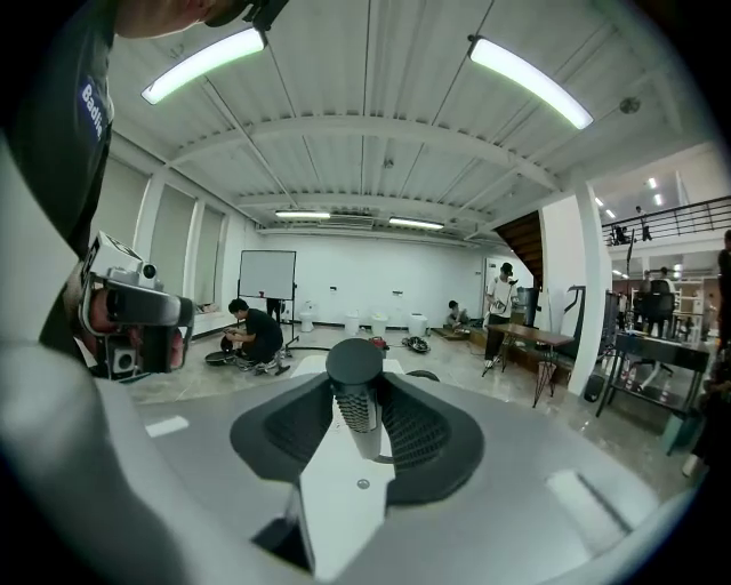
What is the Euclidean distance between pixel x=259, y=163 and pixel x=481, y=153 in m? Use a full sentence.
The Euclidean distance from pixel x=259, y=163 to pixel x=481, y=153 measures 3.07 metres.
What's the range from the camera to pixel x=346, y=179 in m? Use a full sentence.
The depth of pixel x=346, y=179 is 2.71 metres.
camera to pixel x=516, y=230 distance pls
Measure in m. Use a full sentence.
From the lens, pixel x=516, y=230 is about 3.06 metres away.
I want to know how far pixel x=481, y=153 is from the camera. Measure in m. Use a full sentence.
Pixel x=481, y=153 sits 1.44 metres from the camera.
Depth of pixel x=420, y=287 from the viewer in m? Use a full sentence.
Along the camera's viewing axis, pixel x=420, y=287 is 4.89 metres out.
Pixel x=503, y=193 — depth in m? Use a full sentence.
Relative to the camera, pixel x=503, y=193 sits at a depth of 2.34 metres.
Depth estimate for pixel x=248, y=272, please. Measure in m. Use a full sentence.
From the lens, pixel x=248, y=272 is about 3.11 metres away.
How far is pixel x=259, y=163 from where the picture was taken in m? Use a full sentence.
Pixel x=259, y=163 has a depth from the camera of 2.12 metres.
